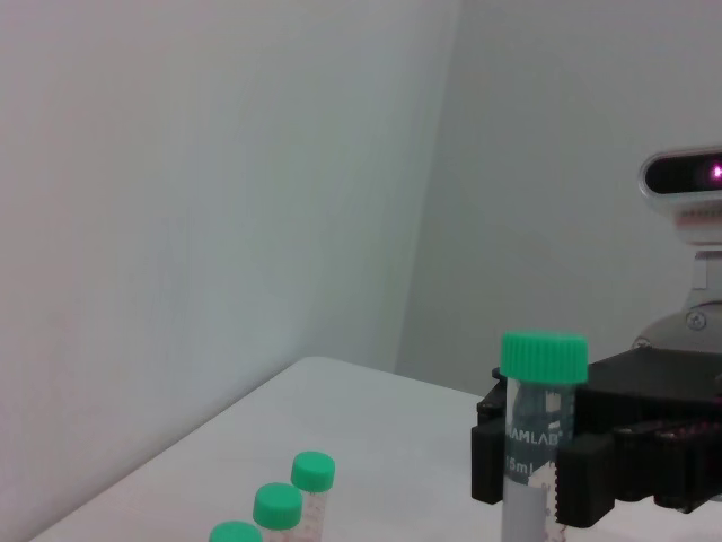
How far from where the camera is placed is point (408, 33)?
0.885 m

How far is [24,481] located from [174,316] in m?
0.166

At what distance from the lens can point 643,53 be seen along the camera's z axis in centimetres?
94.5

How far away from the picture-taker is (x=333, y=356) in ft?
3.013

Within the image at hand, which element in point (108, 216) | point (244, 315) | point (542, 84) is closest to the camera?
point (108, 216)

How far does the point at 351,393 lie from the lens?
0.760 metres

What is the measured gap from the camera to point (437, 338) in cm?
114.0

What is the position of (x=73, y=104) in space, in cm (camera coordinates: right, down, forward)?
(-17.1, -10.4, 42.6)

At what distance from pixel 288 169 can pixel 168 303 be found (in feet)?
0.655

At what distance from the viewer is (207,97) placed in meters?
0.542

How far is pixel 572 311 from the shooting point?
104.8 cm

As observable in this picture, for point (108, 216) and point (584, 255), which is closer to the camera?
point (108, 216)

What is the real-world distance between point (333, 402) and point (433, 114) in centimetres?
51.3

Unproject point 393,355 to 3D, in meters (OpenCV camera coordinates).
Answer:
(0.067, 0.136, 1.153)

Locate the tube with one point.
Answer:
[542, 419]

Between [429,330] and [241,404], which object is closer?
[241,404]

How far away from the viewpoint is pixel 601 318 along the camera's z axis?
103.5 cm

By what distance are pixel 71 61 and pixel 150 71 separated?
0.070 metres
